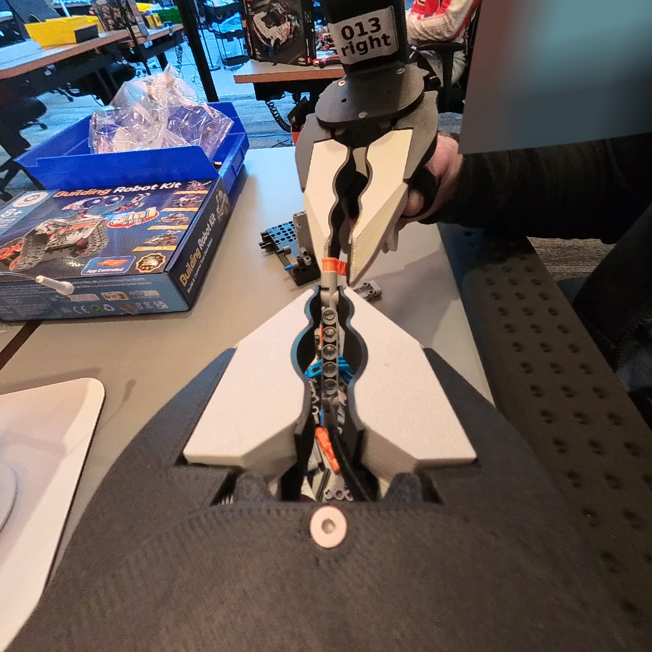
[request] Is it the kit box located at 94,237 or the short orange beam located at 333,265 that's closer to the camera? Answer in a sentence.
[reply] In the depth comparison of the kit box located at 94,237 and the short orange beam located at 333,265, the closer one is the short orange beam.
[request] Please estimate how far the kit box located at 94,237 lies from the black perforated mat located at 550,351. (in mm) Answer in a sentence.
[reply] The kit box located at 94,237 and the black perforated mat located at 550,351 sit about 505mm from each other.
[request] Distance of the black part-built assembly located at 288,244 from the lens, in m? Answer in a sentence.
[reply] In camera coordinates, the black part-built assembly located at 288,244 has a depth of 0.380m.
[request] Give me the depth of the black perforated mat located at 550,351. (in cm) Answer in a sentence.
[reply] The range from the camera to the black perforated mat located at 550,351 is 25.7cm.
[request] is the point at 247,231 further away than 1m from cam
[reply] No
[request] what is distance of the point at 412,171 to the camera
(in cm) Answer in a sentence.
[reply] The point at 412,171 sits 16.2cm from the camera.
